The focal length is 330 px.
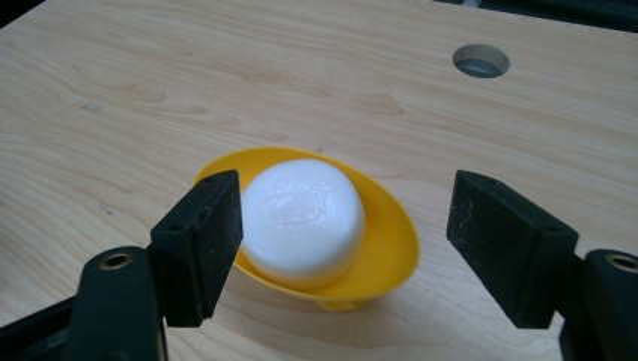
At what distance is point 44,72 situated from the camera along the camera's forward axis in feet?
1.152

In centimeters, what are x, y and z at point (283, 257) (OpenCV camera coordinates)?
(-1.6, 3.5, 14.9)

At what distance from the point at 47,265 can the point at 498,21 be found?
452 mm

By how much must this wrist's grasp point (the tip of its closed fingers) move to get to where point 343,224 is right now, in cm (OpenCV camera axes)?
(0.3, 1.2, 4.2)

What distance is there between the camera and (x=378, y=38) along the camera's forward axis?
0.336 m

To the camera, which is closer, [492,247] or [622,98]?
[492,247]

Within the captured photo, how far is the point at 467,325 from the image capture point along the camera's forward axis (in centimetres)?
18.3

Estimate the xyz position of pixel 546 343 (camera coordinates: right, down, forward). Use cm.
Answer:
(12.4, 8.8, 17.5)

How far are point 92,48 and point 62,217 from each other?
0.224 metres

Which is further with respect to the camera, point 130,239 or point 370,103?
point 370,103

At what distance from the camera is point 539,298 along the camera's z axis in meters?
0.071

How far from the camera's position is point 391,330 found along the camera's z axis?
0.185 m

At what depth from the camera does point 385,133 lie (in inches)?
10.46

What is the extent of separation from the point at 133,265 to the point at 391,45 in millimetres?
324

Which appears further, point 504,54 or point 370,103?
point 504,54

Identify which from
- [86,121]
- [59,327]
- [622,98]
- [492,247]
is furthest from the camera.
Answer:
[86,121]

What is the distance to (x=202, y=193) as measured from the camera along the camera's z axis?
3.38 inches

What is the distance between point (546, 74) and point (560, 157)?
9.4cm

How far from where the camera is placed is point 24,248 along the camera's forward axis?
235 mm

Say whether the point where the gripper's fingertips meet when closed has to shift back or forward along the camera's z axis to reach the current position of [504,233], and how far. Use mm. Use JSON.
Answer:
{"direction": "back", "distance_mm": 34}

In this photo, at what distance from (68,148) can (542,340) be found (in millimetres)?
379

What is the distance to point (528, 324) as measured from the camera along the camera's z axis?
0.073m

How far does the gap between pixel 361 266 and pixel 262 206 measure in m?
0.059

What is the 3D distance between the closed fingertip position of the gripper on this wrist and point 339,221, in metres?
0.044

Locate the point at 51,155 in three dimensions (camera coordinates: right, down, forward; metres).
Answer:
(-0.233, -0.023, 0.284)

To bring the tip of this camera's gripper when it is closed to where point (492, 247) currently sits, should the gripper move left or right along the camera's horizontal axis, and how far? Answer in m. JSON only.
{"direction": "right", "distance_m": 0.036}

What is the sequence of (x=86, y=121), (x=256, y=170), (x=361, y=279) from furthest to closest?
(x=86, y=121), (x=256, y=170), (x=361, y=279)
